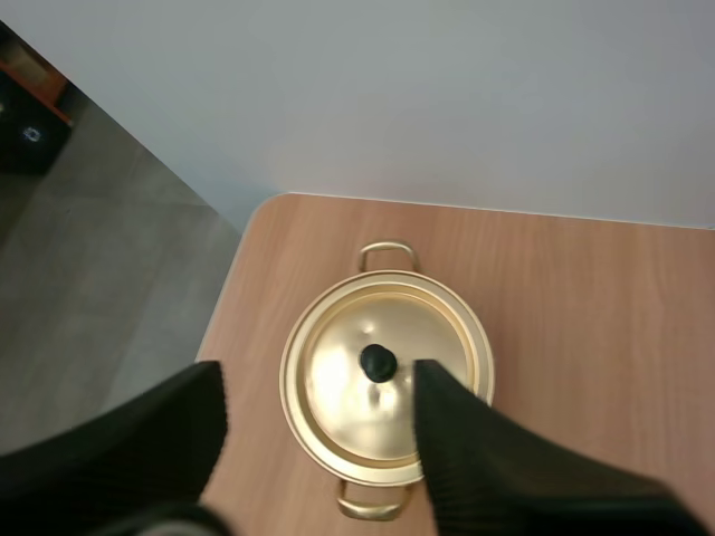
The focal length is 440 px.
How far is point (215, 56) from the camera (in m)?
0.348
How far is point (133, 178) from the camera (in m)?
1.746
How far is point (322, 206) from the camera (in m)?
0.521
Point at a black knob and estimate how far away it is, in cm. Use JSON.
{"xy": [379, 362], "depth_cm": 32.3}
